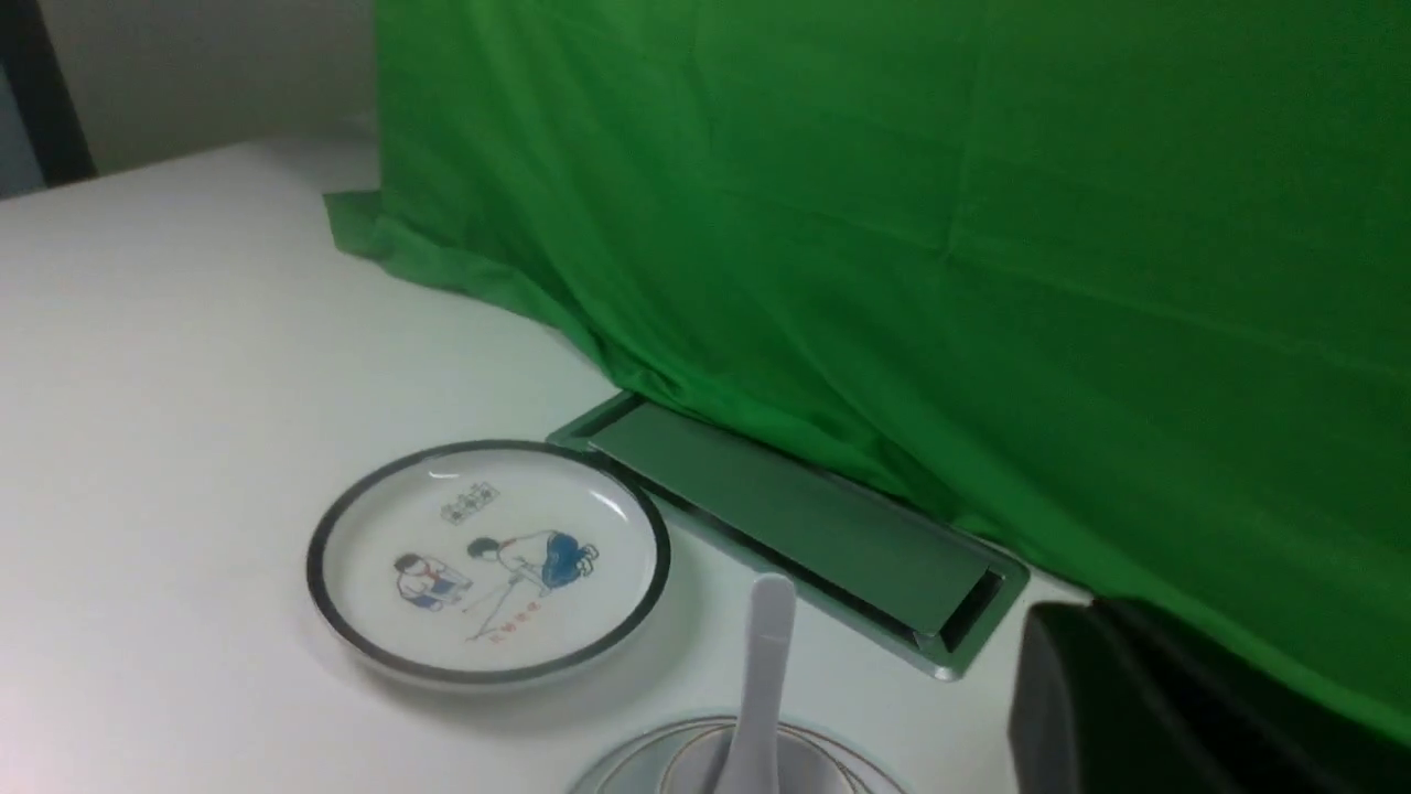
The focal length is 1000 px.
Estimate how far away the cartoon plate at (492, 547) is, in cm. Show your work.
True size ≈ 18.6 cm
Edges: (311, 593), (666, 534)
Size in pixels = √((666 - 311)² + (593 - 534)²) = 360 px
Depth = focal length × true size / size in pixels = 1000 × 18.6 / 360 = 51.7 cm
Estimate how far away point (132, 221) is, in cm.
84.8
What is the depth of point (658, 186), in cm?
68.0
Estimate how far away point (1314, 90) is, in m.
0.442
